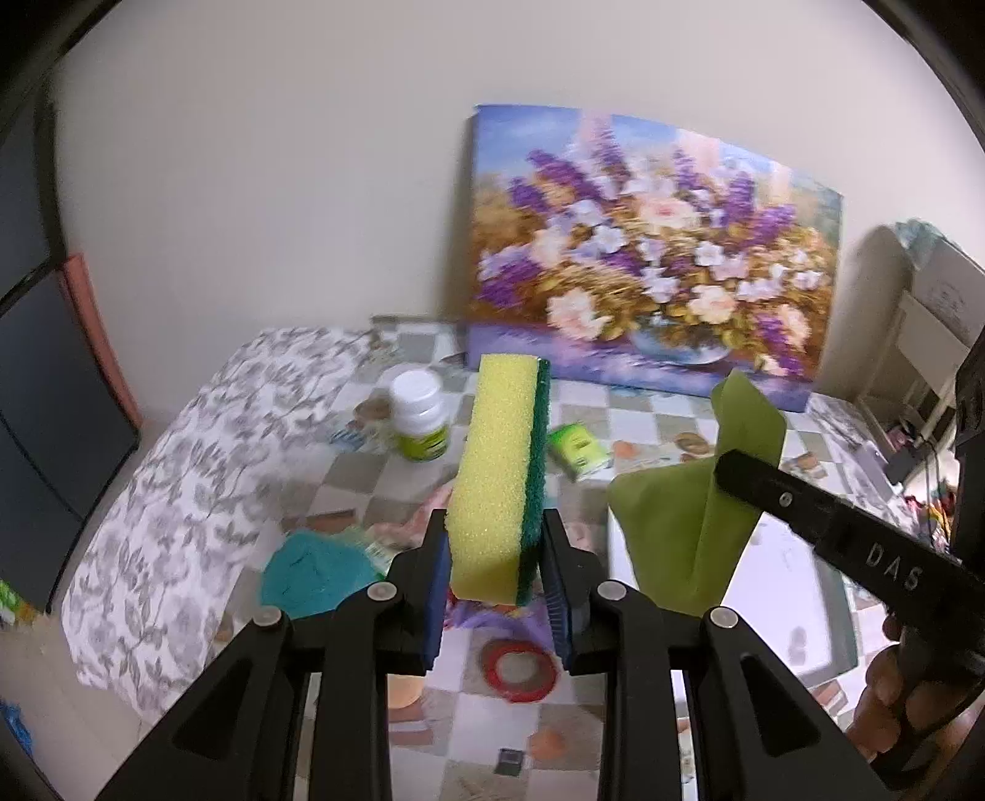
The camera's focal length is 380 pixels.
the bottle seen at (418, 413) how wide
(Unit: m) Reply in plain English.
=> Probably around 0.057 m.
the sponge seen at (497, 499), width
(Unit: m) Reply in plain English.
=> Around 0.029 m across.
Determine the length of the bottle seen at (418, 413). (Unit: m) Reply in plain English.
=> Approximately 0.100 m.
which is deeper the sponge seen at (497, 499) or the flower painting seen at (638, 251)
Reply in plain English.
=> the flower painting
